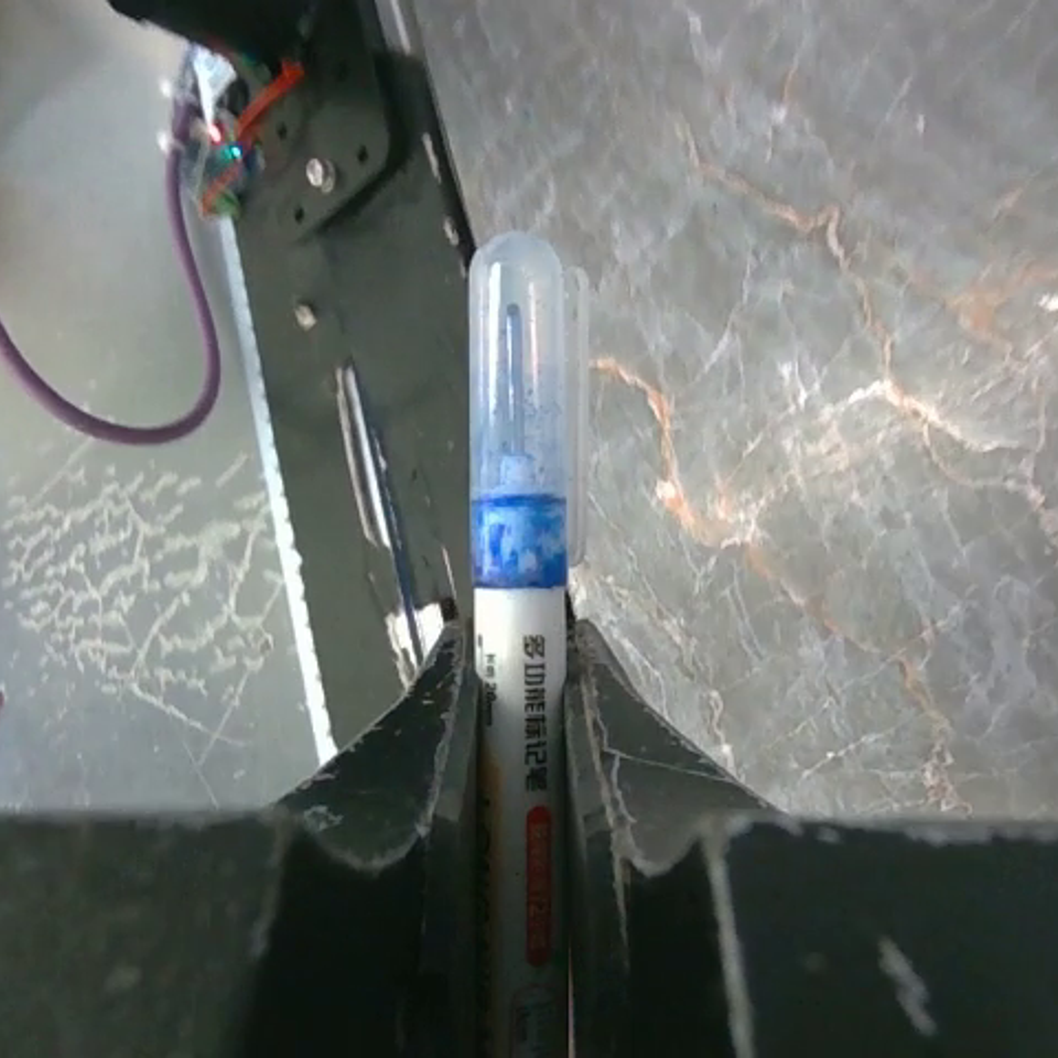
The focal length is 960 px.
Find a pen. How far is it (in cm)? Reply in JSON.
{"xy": [525, 292], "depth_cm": 11.6}
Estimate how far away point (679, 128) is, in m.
0.27
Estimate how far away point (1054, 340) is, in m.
0.21
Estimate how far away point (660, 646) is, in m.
0.27
